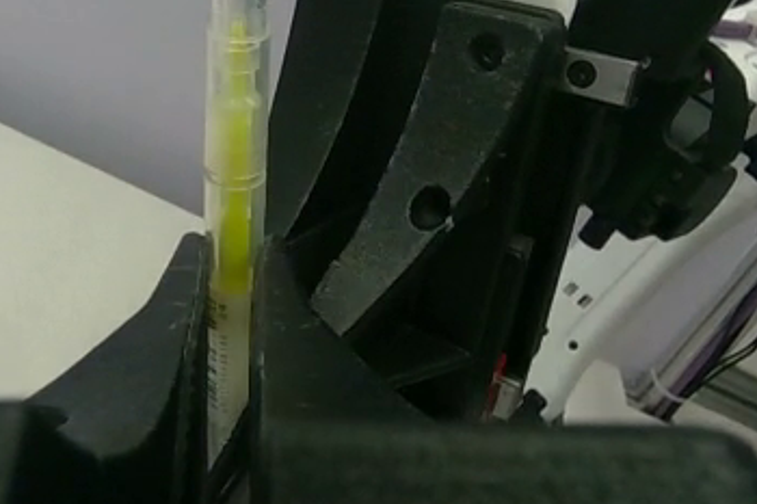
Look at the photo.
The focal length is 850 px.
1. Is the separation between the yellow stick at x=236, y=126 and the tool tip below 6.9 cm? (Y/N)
Y
